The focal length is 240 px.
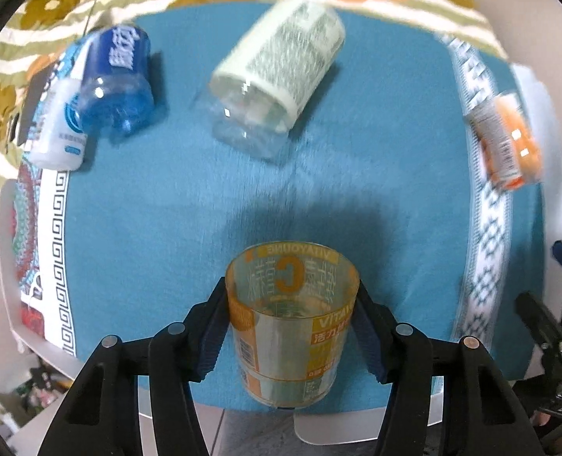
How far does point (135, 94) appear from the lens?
0.129 metres

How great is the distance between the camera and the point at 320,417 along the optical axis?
0.563 ft

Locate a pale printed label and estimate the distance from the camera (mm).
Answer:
(274,80), 110 mm

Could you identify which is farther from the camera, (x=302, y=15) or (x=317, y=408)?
(x=317, y=408)

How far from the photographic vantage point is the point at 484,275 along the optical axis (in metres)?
0.171

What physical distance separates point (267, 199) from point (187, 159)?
0.070 m

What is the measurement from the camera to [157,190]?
170 millimetres

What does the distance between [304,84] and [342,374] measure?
0.218 metres

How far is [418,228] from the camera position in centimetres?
17.0

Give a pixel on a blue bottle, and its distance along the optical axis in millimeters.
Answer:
(115,84), 115 millimeters

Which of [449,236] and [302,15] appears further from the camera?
[449,236]

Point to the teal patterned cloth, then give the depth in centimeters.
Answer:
(175, 216), 17.0 centimeters

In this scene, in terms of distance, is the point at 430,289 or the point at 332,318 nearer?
the point at 332,318

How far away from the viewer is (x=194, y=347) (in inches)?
2.69

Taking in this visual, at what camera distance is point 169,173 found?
0.555 feet

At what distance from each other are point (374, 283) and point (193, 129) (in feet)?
0.604

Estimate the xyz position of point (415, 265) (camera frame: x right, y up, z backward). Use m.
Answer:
(0.108, -0.031, -0.171)

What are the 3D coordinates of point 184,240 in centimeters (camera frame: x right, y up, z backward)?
(-7.3, -1.0, -17.0)

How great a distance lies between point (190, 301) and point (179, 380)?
0.419 ft

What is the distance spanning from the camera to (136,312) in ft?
0.563
